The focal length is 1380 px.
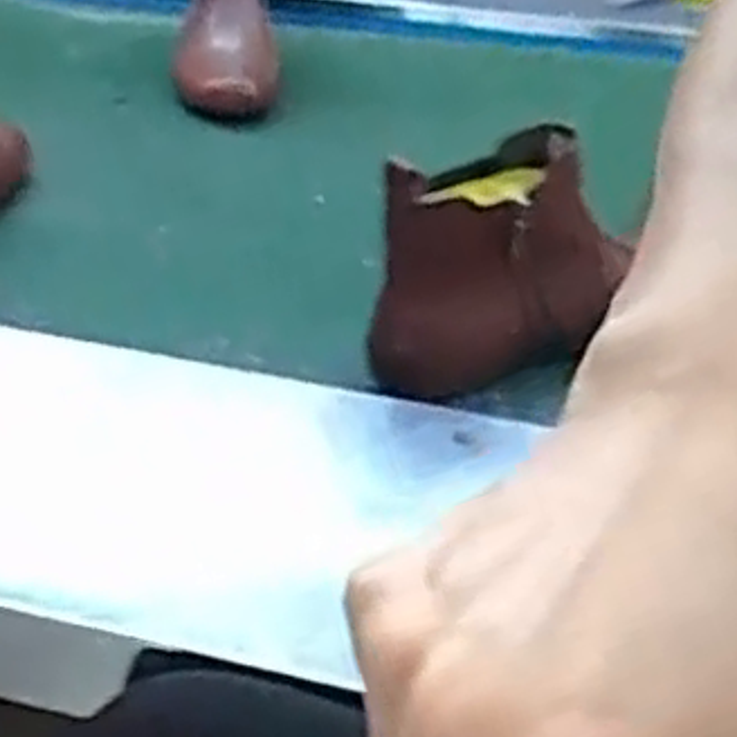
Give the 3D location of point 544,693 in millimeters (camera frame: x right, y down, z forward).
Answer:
(26, 48, 206)

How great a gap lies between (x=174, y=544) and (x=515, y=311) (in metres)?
0.234

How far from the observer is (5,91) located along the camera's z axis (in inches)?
49.84

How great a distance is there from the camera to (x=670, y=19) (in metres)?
1.465

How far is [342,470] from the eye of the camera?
73.6 cm

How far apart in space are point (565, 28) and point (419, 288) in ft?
2.325

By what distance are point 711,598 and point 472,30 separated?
124.1 cm

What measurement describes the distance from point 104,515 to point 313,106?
599 mm

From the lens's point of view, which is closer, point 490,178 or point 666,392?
point 666,392

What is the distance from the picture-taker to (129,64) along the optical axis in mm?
1352

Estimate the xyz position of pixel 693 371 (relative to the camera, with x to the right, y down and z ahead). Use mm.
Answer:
(56, 1, 250)

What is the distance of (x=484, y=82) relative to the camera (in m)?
1.387

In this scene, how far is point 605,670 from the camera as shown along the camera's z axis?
8.20 inches

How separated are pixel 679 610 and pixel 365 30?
130.5 cm

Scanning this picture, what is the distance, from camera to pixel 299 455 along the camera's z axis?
744 millimetres

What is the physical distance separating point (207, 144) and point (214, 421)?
52.2 cm

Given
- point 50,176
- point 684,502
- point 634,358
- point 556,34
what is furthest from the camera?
point 556,34

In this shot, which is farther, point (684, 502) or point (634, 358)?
point (634, 358)

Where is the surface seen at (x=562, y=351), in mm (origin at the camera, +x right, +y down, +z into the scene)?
(109, -9, 803)

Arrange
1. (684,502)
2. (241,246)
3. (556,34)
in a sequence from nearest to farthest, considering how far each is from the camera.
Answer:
(684,502), (241,246), (556,34)

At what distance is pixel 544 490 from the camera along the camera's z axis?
0.799ft

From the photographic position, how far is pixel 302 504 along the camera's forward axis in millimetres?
736

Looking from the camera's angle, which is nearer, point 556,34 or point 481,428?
point 481,428
